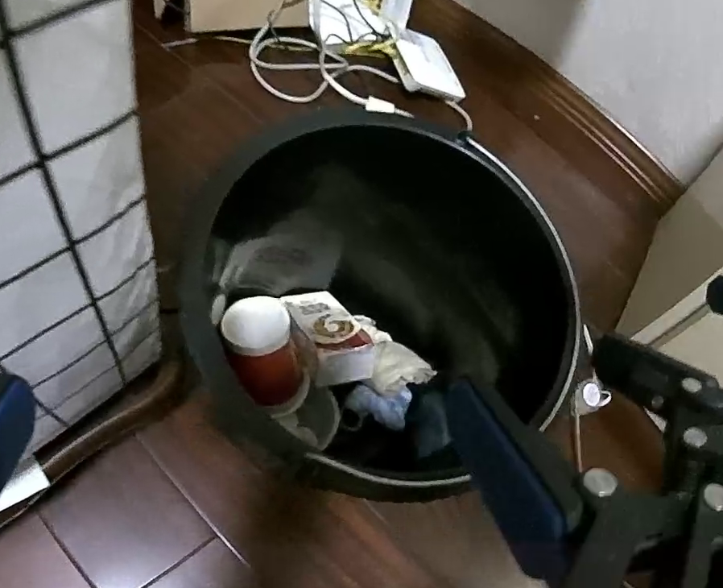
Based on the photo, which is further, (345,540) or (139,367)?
(345,540)

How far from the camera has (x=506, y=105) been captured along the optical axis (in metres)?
0.766

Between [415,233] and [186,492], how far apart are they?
0.296 m

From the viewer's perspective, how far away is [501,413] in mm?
99

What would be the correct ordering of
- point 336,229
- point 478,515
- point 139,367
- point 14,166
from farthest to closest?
1. point 478,515
2. point 336,229
3. point 139,367
4. point 14,166

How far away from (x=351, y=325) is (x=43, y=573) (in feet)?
1.172

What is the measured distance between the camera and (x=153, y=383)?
34.2cm

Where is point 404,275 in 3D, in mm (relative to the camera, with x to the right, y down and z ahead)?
(39, -16, 446)

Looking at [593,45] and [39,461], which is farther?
[593,45]

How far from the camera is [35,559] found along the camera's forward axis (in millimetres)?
318

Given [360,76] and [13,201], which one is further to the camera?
[360,76]

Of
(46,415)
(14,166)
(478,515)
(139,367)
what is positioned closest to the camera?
(14,166)

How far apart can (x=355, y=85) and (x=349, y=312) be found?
37.4cm

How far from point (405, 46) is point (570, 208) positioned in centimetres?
34.7

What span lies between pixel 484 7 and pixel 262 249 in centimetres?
66.0

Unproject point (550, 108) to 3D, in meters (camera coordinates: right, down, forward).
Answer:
(0.343, -0.301, 0.769)

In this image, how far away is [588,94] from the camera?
725mm

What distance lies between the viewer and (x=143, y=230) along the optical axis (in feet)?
0.532

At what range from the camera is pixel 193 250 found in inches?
9.37

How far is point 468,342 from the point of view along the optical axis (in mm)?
413

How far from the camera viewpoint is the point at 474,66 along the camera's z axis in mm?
789

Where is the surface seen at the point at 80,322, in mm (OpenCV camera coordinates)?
(-108, 14, 169)

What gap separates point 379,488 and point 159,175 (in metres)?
0.466
